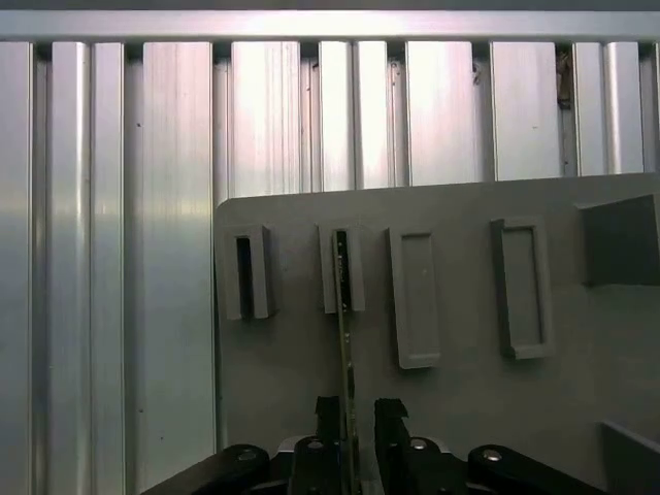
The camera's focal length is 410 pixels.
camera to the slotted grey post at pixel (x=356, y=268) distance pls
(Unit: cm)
roughly 15.6 cm
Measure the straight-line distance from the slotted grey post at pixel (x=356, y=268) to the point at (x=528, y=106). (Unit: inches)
roughly 4.5 in
